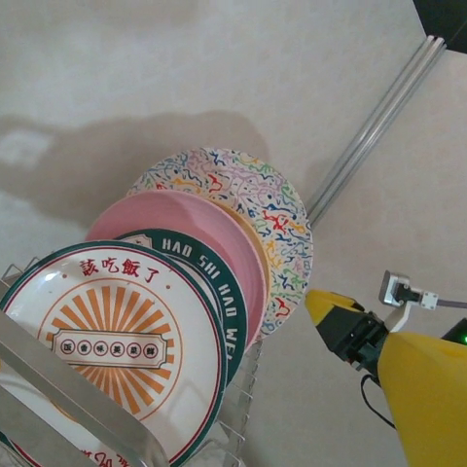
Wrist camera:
1. In an unaltered print of this photo, which half, left or right, should you tell a friend to check for the small medallion plate near 118,341?
(A) left
(B) right
A
2. If this image were projected onto a see-through screen, is the small medallion plate near 118,341 on the right or left for viewers on the projector's side?
(A) left
(B) right
A
3. The rack rail near 20,341 should sit in the middle of the final image. Trimming is not allowed, only adding canvas: which side, right or left?
(A) left
(B) right
A
